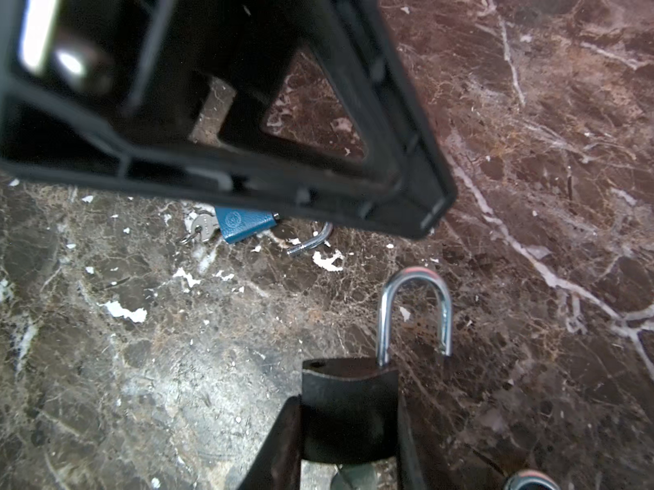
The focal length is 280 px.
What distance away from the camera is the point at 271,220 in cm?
18.4

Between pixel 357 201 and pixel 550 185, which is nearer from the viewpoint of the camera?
pixel 357 201

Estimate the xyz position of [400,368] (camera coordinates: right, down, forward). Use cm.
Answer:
(4.3, 6.7, 15.3)

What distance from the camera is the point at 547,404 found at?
0.137 meters

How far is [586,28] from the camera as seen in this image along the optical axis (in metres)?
0.209

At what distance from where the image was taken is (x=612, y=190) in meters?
0.167

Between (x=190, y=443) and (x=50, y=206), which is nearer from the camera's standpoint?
(x=190, y=443)

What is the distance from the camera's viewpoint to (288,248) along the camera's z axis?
182mm

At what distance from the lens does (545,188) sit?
174mm

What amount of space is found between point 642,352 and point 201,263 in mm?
268

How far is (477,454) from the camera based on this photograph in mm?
135

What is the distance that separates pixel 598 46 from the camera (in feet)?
0.662

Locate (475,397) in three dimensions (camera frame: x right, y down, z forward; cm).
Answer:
(8.2, 7.9, 14.3)

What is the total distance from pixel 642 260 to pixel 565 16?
19.3 cm

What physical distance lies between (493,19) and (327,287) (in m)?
0.248

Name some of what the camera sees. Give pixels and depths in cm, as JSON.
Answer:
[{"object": "black padlock", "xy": [349, 403], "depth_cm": 8.1}]

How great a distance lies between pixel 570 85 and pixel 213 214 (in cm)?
27.6

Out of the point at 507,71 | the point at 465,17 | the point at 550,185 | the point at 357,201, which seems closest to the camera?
the point at 357,201
